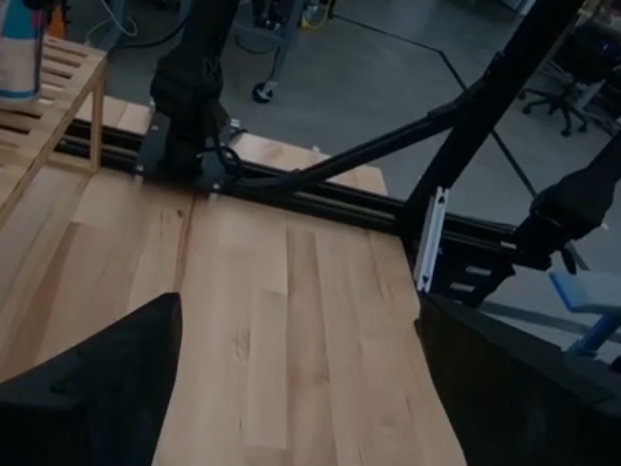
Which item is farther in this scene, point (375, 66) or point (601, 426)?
point (375, 66)

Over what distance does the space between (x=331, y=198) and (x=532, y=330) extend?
5.749 ft

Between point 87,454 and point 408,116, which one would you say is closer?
point 87,454

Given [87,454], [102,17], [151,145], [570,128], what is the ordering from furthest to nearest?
[570,128] > [102,17] > [151,145] > [87,454]

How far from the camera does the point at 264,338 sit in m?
0.501

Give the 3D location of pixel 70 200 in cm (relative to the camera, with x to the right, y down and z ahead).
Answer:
(-30.5, -4.2, 54.0)

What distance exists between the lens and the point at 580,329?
2.227 meters

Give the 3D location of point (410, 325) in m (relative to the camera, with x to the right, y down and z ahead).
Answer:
(0.131, 0.123, 0.603)

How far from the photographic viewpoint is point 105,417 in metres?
0.062

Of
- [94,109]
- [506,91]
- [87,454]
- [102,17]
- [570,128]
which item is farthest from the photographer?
[570,128]

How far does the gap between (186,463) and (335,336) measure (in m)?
0.231

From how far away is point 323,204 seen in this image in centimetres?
69.9

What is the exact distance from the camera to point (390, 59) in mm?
4221

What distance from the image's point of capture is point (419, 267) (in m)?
0.671

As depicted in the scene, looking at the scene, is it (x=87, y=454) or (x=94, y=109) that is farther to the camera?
(x=94, y=109)

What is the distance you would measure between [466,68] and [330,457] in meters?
4.889

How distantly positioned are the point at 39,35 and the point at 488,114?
0.511 meters

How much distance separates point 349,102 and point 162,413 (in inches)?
129.62

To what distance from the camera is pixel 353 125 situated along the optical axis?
2.967 m

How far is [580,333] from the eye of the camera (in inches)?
86.96

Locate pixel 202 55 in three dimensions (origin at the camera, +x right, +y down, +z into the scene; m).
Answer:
(-0.131, -0.215, 0.532)

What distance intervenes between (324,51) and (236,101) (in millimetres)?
1443

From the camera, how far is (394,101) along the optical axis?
3520 millimetres
